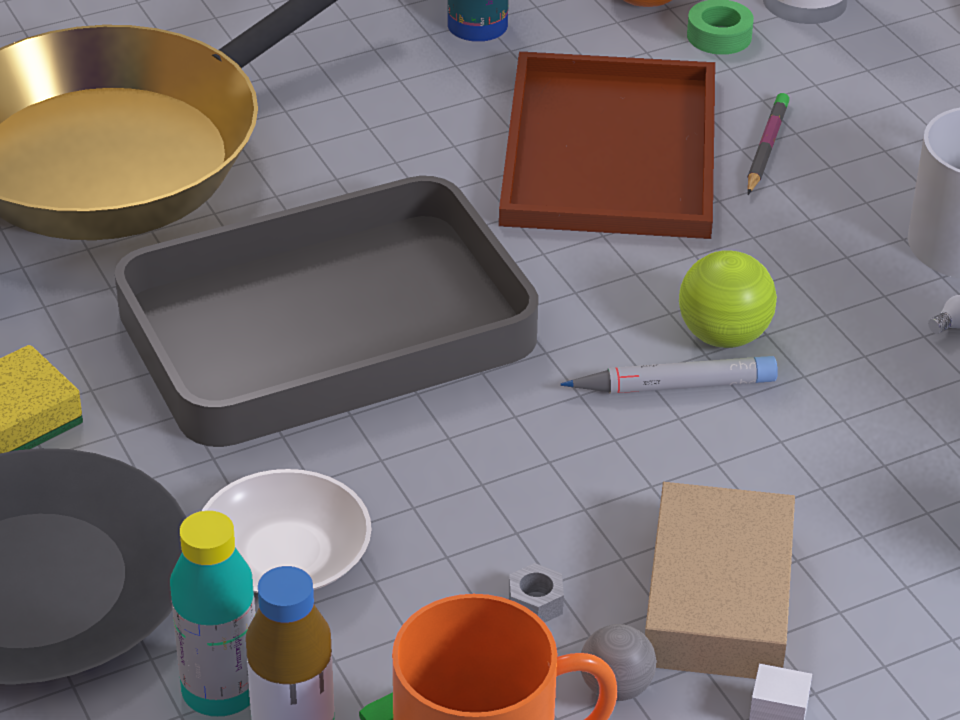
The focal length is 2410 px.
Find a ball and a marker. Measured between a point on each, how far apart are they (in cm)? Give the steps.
Ball: pixel (727, 299), depth ≈ 161.6 cm
Marker: pixel (680, 375), depth ≈ 161.7 cm
Difference in the image plane ≈ 6.0 cm
Depth difference = 161.7 - 161.6 = 0.1 cm
Total distance = √(difference in the image plane² + depth difference²) = √(6.0² + 0.1²) = 6.0 cm
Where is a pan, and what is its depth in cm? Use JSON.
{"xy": [125, 123], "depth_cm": 184.8}
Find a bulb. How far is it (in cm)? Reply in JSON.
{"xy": [947, 316], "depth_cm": 166.3}
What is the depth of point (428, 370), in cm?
161.7
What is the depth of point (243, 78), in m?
1.825
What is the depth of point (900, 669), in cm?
143.9
